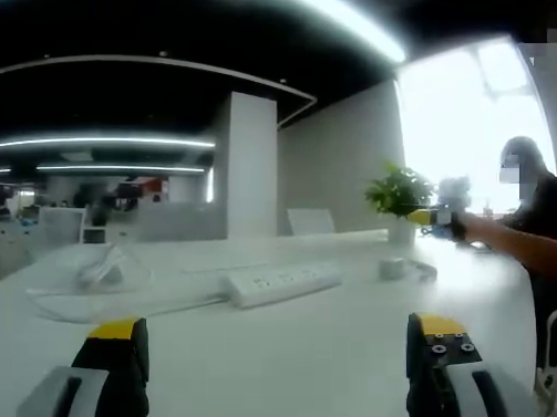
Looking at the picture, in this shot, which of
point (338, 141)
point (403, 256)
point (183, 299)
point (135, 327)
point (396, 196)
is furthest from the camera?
point (338, 141)

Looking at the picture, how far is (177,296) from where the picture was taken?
0.995 feet

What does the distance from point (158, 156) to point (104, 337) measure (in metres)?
4.612

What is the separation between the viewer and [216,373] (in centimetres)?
15.2

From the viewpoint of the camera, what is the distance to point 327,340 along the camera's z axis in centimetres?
21.0

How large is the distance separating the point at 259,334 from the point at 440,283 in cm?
33.5

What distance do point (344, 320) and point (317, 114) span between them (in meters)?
3.295

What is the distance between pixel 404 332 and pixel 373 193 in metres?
0.955

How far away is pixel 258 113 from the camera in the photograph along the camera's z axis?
3.184 m

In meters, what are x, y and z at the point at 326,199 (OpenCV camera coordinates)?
(0.615, -0.114, 2.991)

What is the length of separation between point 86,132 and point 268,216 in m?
3.694

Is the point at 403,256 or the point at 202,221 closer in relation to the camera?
the point at 403,256

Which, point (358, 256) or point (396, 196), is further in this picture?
point (396, 196)

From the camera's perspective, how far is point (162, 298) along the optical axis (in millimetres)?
291

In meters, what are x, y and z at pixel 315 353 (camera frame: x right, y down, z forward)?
(0.035, 0.135, 0.188)

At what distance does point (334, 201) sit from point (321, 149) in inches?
29.85

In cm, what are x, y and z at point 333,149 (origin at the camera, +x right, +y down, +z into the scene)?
(71.5, -75.3, 290.2)

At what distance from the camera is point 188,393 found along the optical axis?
12.2 cm

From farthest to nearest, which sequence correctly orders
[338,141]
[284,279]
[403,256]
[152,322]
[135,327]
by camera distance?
1. [338,141]
2. [403,256]
3. [284,279]
4. [152,322]
5. [135,327]

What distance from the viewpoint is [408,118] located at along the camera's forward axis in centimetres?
206.6

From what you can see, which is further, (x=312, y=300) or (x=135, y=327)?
(x=312, y=300)

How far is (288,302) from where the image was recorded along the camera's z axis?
314 mm

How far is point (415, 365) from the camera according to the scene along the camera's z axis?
2.60 inches
